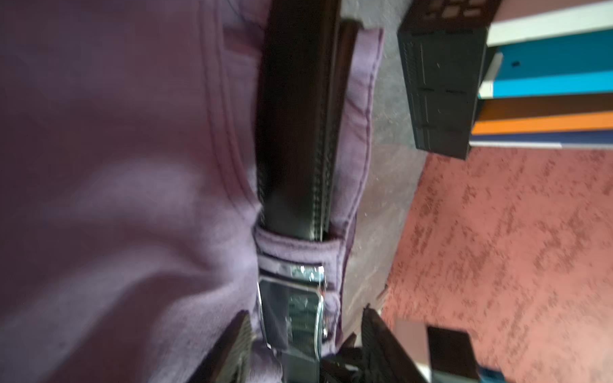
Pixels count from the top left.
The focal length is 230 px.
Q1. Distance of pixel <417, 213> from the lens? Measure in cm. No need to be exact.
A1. 62 centimeters.

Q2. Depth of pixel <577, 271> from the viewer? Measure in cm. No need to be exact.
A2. 44 centimeters.

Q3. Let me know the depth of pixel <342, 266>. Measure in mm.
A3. 144 millimeters.

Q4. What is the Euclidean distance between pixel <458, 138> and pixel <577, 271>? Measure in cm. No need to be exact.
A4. 37 centimeters.

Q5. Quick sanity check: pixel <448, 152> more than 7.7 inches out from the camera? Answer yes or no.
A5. Yes.

